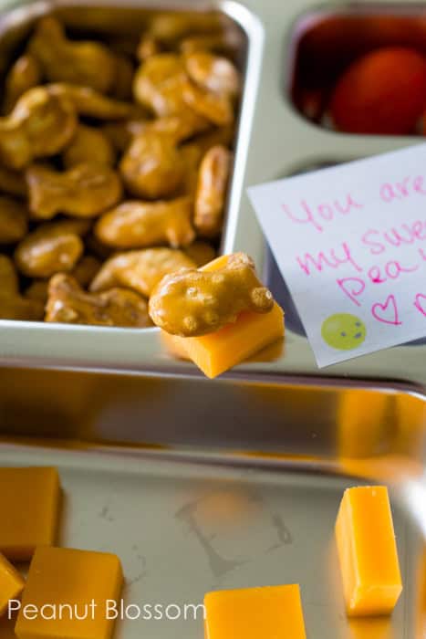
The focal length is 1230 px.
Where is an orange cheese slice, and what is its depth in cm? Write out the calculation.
Location: (368, 551)
Opposite edges: (362, 487), (373, 614)
Apparent span = sqrt((373 - 362)^2 + (614 - 487)^2) = 127 px
Physical span: about 2.2 cm
Distance = focal length * physical span / apparent span = 1230 * 2.2 / 127 = 21.3 cm
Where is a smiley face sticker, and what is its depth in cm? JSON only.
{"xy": [343, 331], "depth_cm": 22.9}
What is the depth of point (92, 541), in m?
0.23
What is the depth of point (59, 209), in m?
0.26
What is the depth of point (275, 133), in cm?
26.4
